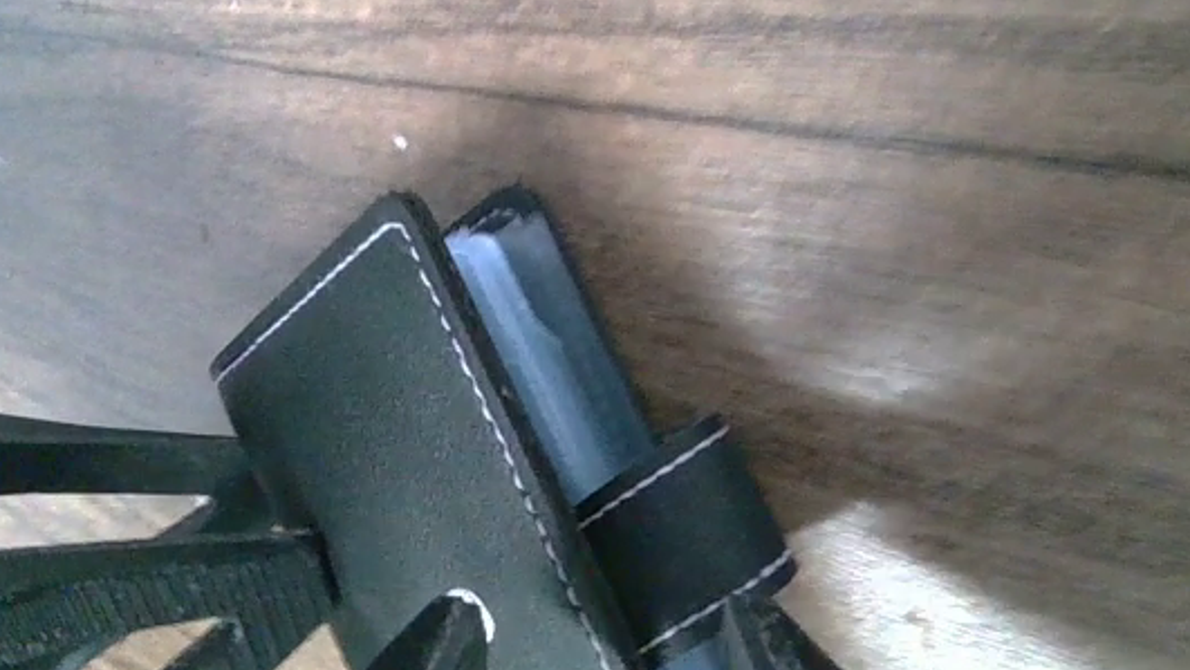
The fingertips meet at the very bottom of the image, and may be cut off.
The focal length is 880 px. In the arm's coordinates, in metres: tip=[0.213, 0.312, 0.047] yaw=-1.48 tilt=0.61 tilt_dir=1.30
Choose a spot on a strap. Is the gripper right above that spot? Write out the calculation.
Strap: at (689, 541)
Where the gripper would land: (660, 602)
Error right in the image ~ 0.002 m
Error up in the image ~ 0.008 m
Image right, in the arm's axes = (cos(yaw), sin(yaw)) = (cos(-1.48), sin(-1.48)) = (0.091, -0.996)
Image up, in the arm's axes = (-sin(yaw), cos(yaw)) = (0.996, 0.091)
Move = error right * image right + error up * image up = 0.002 * (0.091, -0.996) + 0.008 * (0.996, 0.091) = (0.008, -0.001) m
New position = tip + move = (0.213, 0.312) + (0.008, -0.001) = (0.221, 0.311) m
Length of the move = sqrt(0.008**2 + (-0.001)**2) = 0.008 m
Lined up (within 0.02 m)? 0.008 < 0.02, so yes
